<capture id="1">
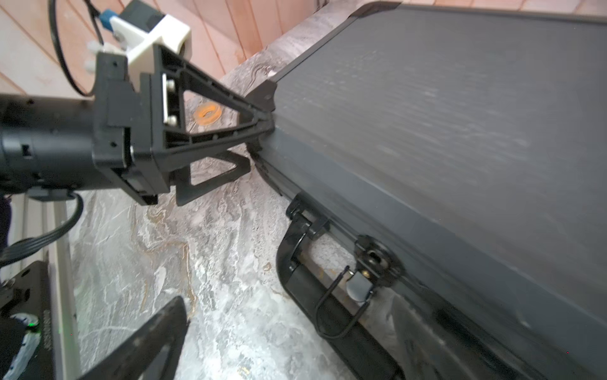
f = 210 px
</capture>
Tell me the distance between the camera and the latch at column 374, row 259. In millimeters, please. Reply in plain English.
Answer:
The latch at column 374, row 259 sits 136 millimeters from the camera.
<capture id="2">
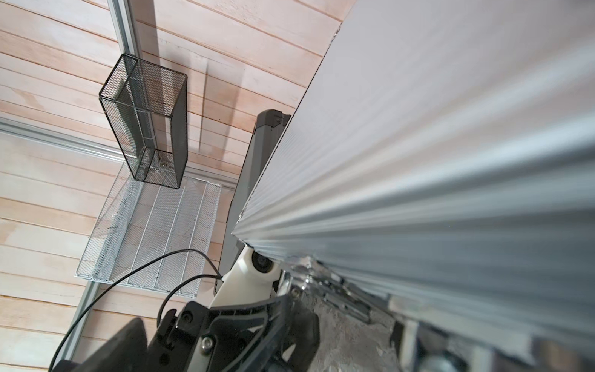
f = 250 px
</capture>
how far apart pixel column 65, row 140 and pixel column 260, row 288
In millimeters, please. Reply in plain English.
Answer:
Measured in 3D, the distance from pixel column 65, row 140 to pixel column 260, row 288 is 947 millimeters.
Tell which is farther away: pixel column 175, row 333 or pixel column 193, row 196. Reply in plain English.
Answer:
Measured from the camera, the farther of pixel column 175, row 333 and pixel column 193, row 196 is pixel column 193, row 196.
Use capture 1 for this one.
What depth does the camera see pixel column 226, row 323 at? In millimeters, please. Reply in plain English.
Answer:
The distance from the camera to pixel column 226, row 323 comes out to 190 millimeters.
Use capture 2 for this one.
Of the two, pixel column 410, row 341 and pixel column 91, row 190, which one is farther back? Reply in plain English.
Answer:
Ranking pixel column 410, row 341 and pixel column 91, row 190 by depth, the farther comes out as pixel column 91, row 190.
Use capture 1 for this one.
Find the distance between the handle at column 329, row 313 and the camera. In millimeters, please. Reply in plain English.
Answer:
The handle at column 329, row 313 has a depth from the camera of 157 millimeters.
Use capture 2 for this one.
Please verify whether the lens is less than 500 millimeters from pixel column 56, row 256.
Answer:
no
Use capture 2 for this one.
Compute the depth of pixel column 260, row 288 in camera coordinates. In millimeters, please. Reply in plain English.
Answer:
The depth at pixel column 260, row 288 is 203 millimeters.
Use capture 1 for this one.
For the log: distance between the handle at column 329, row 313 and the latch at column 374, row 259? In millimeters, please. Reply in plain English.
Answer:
Measured point to point, the handle at column 329, row 313 and the latch at column 374, row 259 are 55 millimeters apart.
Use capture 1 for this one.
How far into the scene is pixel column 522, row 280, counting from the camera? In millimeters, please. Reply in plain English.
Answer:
The camera is separated from pixel column 522, row 280 by 80 millimeters.
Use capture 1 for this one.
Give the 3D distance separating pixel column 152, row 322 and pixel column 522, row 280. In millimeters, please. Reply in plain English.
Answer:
The direct distance between pixel column 152, row 322 and pixel column 522, row 280 works out to 134 millimeters.
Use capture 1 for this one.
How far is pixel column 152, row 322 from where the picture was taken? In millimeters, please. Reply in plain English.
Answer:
Seen from the camera, pixel column 152, row 322 lies at a depth of 71 millimeters.
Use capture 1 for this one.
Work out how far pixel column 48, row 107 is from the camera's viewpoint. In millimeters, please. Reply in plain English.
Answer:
The distance between the lens and pixel column 48, row 107 is 124 millimeters.
